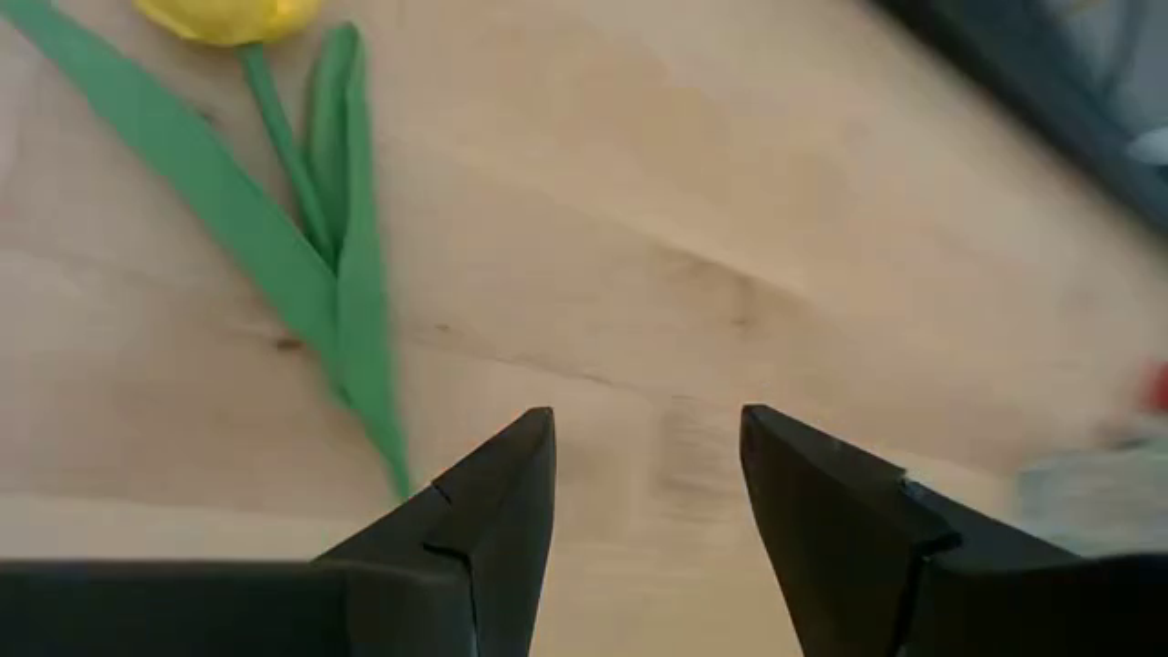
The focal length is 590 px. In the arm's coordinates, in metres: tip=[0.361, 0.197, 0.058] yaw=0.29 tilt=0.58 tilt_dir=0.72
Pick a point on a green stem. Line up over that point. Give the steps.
Green stem: pixel (258, 72)
Going straight down, the gripper lands at: (513, 383)
Error right in the image ≈ -0.058 m
Error up in the image ≈ 0.073 m
Image right, in the arm's axes = (cos(yaw), sin(yaw)) = (cos(0.29), sin(0.29)) = (0.958, 0.286)
Image up, in the arm's axes = (-sin(yaw), cos(yaw)) = (-0.286, 0.958)
Move = error right × image right + error up × image up = -0.058 × (0.958, 0.286) + 0.073 × (-0.286, 0.958) = (-0.076, 0.053) m
Goal = tip + move = (0.361, 0.197) + (-0.076, 0.053) = (0.285, 0.250) m
Length of the move = √((-0.076)² + 0.053²) = 0.093 m
Lined up before the move (within 0.02 m)? 0.093 ≥ 0.02, so no
